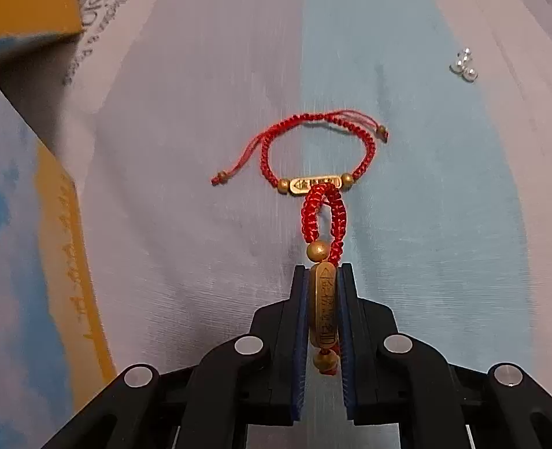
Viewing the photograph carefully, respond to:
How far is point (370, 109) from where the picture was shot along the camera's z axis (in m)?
0.225

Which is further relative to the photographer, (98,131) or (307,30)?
(307,30)

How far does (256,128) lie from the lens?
0.719 ft

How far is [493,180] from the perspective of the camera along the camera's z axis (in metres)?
0.202

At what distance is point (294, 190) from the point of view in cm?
19.6

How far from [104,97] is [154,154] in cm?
7.7

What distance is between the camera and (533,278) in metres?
0.177

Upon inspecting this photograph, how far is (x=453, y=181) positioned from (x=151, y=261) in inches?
7.39

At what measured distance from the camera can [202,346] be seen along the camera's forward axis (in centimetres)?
17.4

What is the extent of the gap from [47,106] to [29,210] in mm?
148

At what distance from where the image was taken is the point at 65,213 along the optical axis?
0.604 feet

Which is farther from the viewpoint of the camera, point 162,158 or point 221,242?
point 162,158

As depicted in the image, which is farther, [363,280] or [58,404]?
[363,280]

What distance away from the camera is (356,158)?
0.208 metres

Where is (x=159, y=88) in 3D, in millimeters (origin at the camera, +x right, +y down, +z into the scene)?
(-88, -97, 238)

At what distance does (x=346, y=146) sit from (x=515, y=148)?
0.427ft

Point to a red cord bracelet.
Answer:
[324, 219]

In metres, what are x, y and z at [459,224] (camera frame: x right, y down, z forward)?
(0.109, 0.002, 0.192)
